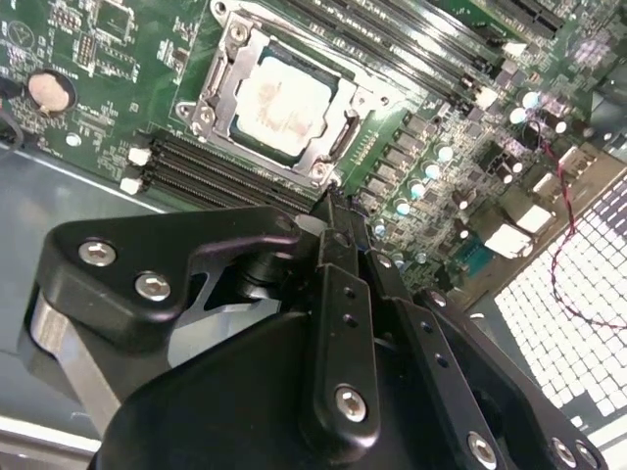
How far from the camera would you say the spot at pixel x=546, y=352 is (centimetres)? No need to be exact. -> 19 cm.
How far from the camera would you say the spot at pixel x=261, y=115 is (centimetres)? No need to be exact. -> 21 cm.
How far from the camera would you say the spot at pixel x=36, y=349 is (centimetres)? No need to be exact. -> 7 cm.
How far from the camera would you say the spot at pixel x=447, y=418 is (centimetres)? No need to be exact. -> 7 cm.
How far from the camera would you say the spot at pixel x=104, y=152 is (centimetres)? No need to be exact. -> 23 cm.
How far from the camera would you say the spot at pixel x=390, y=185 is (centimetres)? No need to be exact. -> 24 cm.
